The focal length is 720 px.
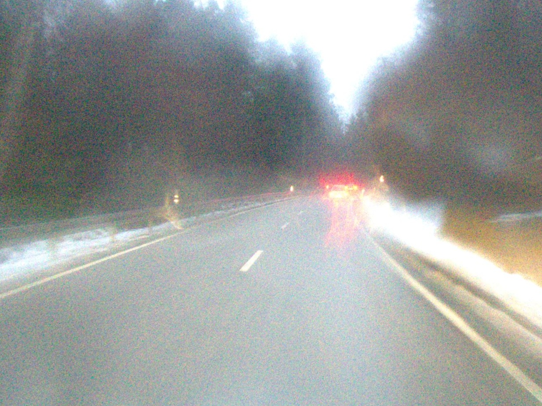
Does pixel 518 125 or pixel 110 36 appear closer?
pixel 518 125

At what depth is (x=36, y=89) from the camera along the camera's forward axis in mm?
23429

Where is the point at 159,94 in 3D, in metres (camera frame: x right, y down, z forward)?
(-5.91, -5.50, 38.48)

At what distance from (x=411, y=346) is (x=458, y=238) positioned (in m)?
8.84

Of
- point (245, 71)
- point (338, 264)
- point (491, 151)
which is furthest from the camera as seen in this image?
point (245, 71)

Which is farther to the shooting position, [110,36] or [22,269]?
[110,36]

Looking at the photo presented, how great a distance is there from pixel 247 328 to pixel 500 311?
10.4 ft

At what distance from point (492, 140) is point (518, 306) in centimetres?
2024

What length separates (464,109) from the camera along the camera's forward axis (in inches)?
1227

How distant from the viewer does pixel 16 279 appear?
40.2 feet

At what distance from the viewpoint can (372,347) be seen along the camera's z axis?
6.94 meters

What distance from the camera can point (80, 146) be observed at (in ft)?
108

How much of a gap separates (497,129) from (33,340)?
22.4 metres

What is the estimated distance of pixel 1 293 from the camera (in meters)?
10.4

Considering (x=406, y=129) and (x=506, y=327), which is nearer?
(x=506, y=327)

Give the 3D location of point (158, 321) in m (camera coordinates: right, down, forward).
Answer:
(-1.31, 1.32, 8.51)

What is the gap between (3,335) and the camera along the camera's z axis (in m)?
7.72

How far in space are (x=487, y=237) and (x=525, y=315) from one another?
198 inches

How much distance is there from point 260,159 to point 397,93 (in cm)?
2126

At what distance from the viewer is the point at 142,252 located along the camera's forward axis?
1719 cm

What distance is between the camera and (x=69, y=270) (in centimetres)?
1305

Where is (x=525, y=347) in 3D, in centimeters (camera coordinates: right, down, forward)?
(249, 135, 690)

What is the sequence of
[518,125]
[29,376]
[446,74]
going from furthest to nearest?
[446,74] → [518,125] → [29,376]
